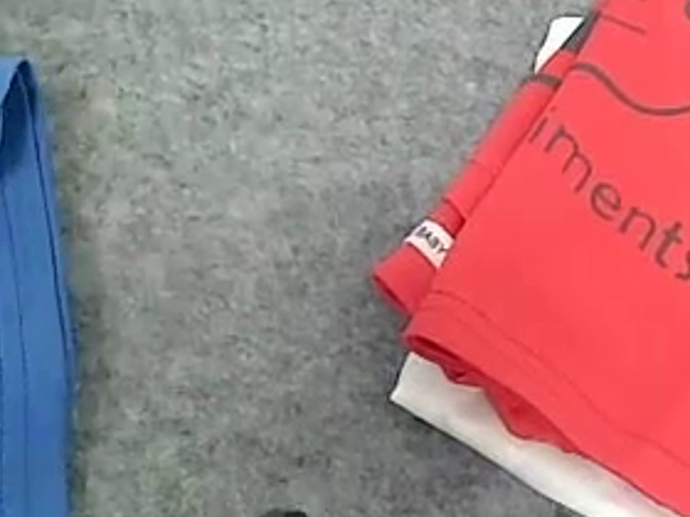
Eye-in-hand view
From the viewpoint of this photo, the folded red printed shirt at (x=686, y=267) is 14 inches away.
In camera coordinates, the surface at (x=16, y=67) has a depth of 12 inches.
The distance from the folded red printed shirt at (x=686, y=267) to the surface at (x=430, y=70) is 4 inches.
